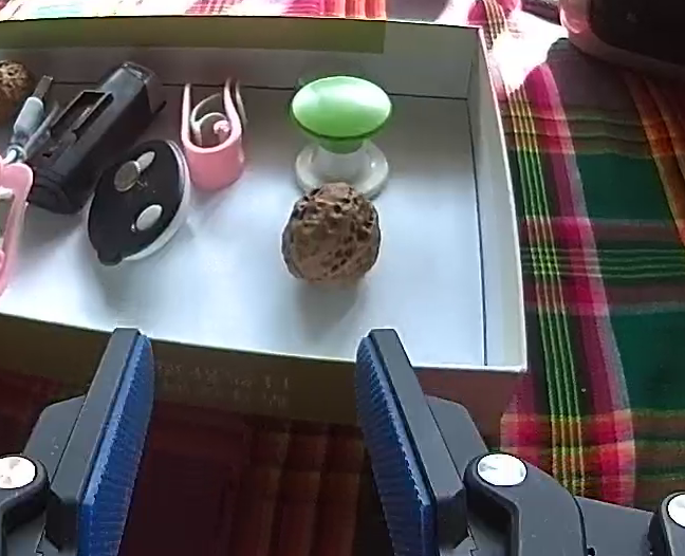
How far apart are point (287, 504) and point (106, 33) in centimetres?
19.9

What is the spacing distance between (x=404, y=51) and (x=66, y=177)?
13.6cm

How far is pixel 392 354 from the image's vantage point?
113 millimetres

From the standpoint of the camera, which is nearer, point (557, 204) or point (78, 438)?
point (78, 438)

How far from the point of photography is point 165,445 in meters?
0.17

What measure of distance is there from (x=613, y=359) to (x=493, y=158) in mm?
74

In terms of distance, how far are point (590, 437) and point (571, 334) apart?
3.5cm

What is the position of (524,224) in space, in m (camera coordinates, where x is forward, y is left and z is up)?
(0.222, -0.064, 0.017)

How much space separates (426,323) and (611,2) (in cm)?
16.8

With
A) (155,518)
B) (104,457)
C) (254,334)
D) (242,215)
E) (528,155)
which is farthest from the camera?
(528,155)

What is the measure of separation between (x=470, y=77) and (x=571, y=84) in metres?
0.06

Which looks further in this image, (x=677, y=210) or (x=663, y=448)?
(x=677, y=210)

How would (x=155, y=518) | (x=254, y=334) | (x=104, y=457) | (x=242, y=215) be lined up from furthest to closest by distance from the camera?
(x=242, y=215) → (x=254, y=334) → (x=155, y=518) → (x=104, y=457)

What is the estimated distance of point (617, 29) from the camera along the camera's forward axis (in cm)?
25.5

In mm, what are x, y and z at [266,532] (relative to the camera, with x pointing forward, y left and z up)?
(157, 17, -65)

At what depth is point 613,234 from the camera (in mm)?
219

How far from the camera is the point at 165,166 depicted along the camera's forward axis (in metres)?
0.20

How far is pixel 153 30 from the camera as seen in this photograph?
9.55 inches

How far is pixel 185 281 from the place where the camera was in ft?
0.66

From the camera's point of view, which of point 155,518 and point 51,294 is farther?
point 51,294

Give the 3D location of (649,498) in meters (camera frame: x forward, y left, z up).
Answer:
(0.161, -0.087, -0.063)

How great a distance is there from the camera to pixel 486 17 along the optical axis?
303 mm

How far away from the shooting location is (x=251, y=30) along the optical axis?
24.0cm
